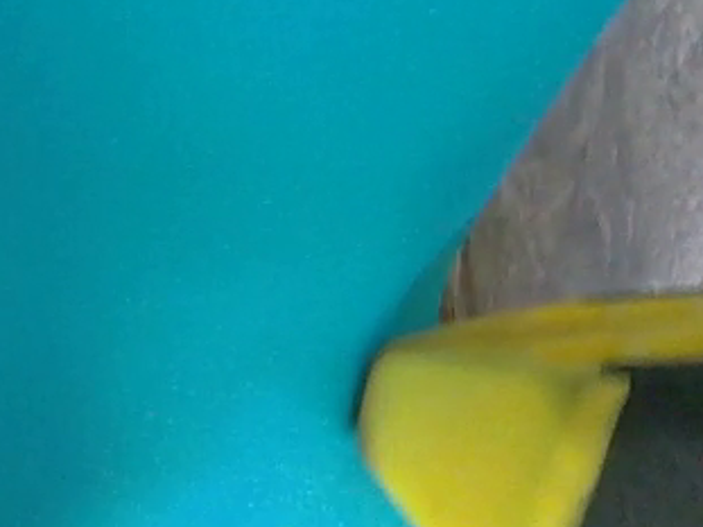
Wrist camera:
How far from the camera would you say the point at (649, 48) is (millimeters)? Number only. 158
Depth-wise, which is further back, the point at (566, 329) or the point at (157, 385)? point at (566, 329)
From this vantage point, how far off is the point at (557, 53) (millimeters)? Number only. 139
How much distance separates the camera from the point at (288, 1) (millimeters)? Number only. 101
